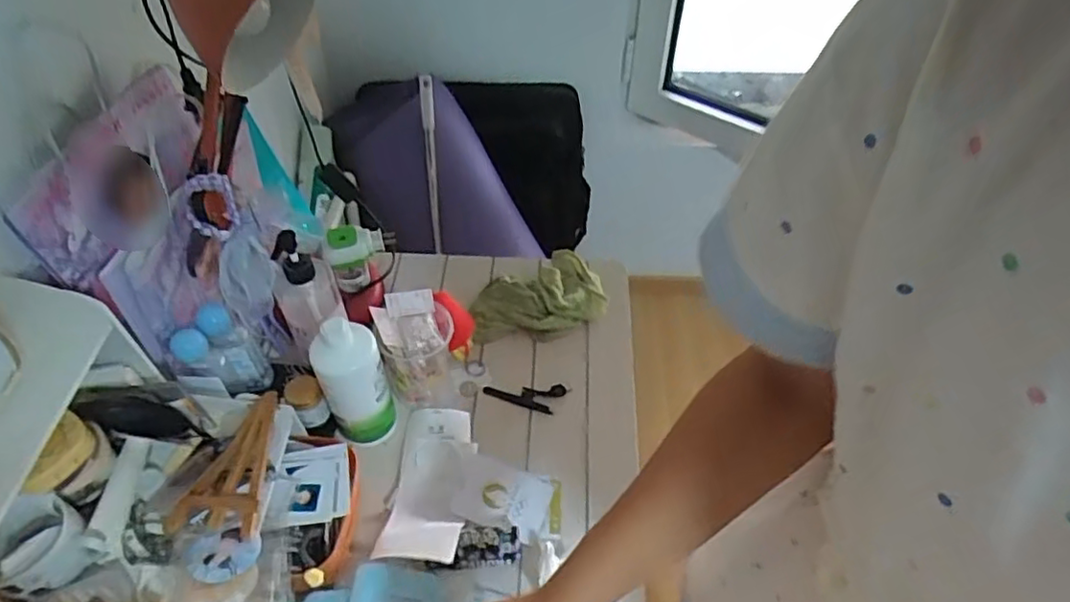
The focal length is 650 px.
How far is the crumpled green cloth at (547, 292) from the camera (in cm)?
86.9
